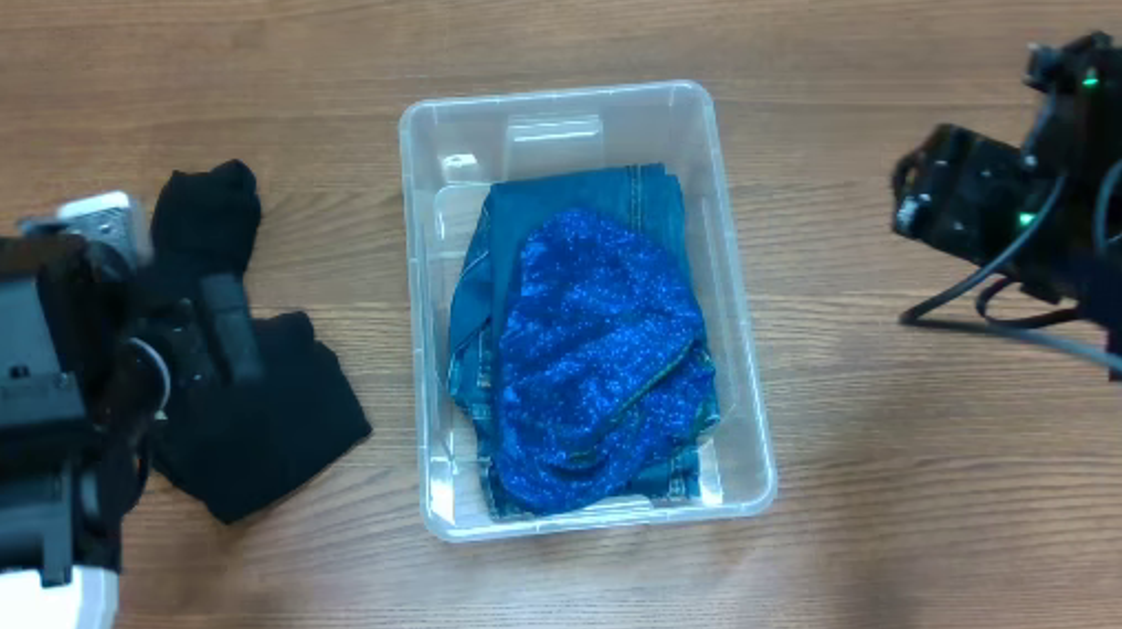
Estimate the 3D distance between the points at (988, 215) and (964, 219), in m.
0.01
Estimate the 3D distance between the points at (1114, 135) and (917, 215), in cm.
13.9
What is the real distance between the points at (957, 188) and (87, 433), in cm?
46.7
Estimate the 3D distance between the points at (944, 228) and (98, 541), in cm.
46.7
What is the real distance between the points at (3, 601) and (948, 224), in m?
0.51
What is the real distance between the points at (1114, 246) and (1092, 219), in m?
0.06
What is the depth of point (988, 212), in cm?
55.7
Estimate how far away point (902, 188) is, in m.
0.63
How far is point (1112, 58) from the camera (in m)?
0.46
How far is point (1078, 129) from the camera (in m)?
0.48
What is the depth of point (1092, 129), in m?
0.47
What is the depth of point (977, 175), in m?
0.56
